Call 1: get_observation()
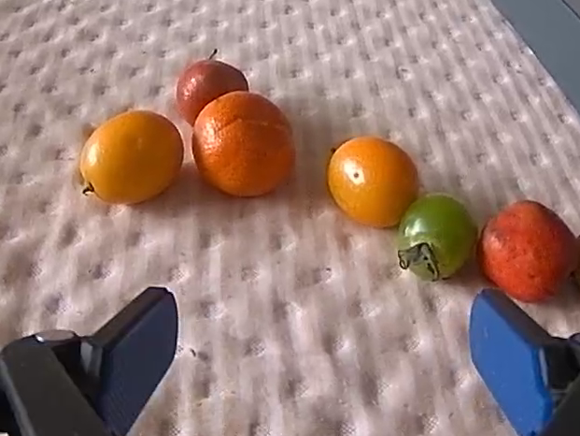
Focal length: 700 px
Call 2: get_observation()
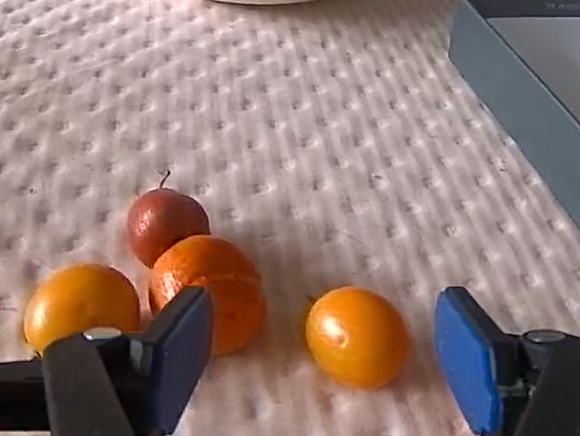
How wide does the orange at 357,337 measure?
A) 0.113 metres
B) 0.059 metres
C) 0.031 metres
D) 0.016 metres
C
